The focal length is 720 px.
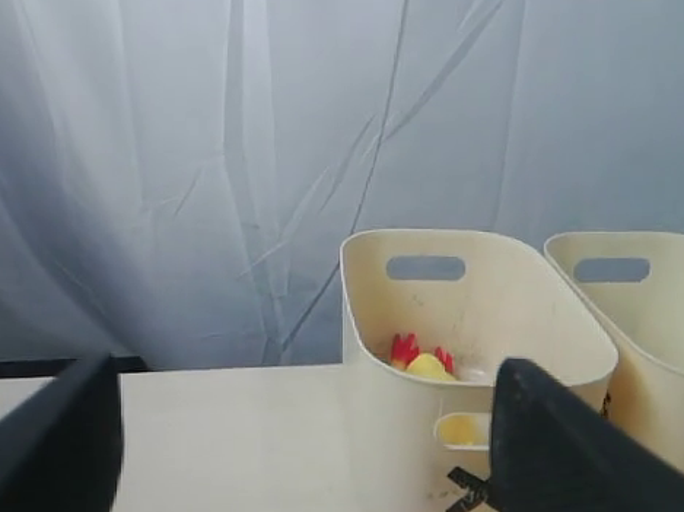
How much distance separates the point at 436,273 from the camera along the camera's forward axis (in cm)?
77.0

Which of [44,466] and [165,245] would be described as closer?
[44,466]

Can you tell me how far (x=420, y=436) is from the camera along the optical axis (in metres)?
0.477

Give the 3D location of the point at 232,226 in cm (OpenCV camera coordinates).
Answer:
(-12.5, -3.3, 81.3)

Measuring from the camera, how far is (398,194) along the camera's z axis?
810 millimetres

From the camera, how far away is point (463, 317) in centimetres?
71.9

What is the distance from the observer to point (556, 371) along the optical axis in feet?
1.963

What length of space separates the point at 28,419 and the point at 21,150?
0.769m

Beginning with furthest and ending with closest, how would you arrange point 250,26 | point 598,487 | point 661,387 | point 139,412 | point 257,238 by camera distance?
point 257,238 > point 250,26 > point 139,412 > point 661,387 > point 598,487

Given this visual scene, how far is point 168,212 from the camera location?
2.632 ft

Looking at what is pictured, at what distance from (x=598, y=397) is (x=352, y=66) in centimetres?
41.3

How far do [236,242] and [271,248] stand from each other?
4.1cm

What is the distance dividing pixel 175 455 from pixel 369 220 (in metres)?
0.349

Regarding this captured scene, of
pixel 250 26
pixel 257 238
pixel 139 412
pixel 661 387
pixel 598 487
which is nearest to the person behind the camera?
pixel 598 487

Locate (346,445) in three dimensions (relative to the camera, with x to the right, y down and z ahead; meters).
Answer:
(0.003, 0.159, 0.620)

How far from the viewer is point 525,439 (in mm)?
106

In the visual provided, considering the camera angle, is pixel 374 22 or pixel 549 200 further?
pixel 549 200

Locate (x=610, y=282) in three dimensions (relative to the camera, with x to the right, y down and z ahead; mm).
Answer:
(261, 25, 725)

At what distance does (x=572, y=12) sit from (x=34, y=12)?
1.776 feet

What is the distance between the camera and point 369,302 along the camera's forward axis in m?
0.691

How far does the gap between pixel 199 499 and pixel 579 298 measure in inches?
13.10

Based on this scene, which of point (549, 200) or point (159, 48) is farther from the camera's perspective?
point (549, 200)

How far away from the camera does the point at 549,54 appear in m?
0.755
